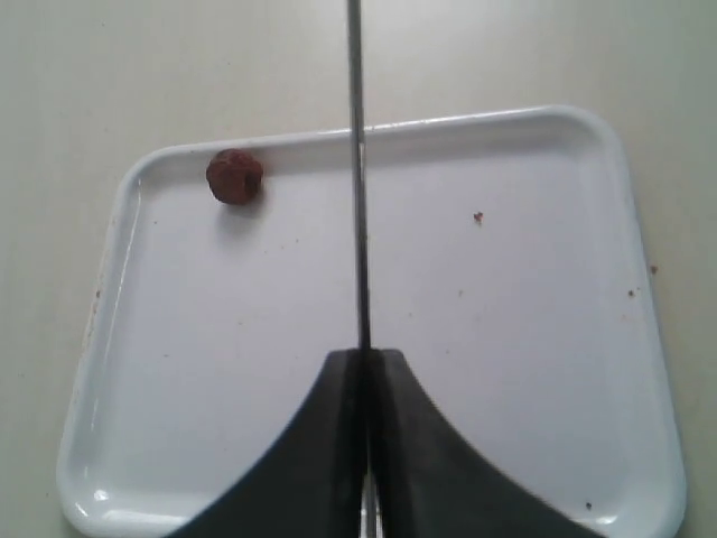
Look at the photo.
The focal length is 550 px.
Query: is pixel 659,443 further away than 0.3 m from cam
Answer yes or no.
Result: no
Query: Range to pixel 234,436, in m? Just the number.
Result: 0.246
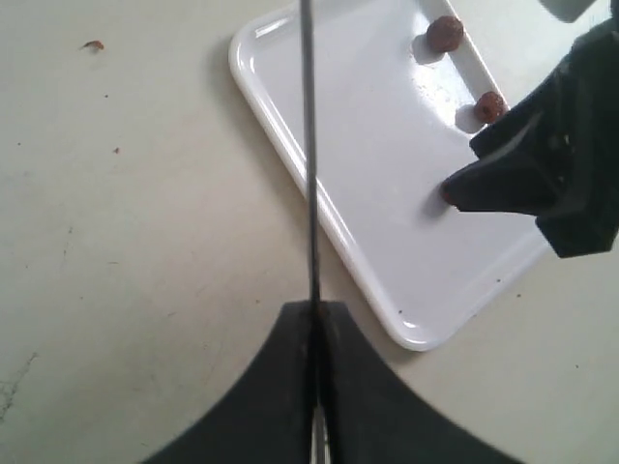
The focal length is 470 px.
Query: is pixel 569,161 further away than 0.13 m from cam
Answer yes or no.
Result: yes
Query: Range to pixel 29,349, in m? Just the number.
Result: 0.261
